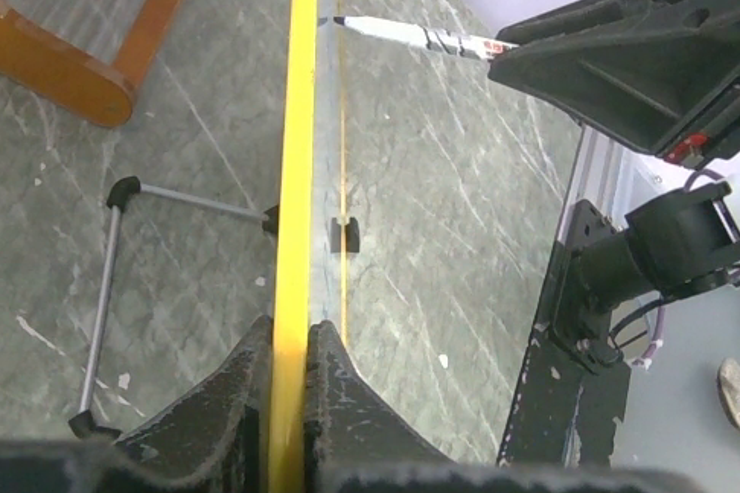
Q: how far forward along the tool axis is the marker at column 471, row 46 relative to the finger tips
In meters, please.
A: 0.168 meters.
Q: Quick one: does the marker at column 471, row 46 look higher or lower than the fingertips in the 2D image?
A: Higher.
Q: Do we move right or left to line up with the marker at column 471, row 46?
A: Right.
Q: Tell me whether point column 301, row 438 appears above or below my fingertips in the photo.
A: Below.
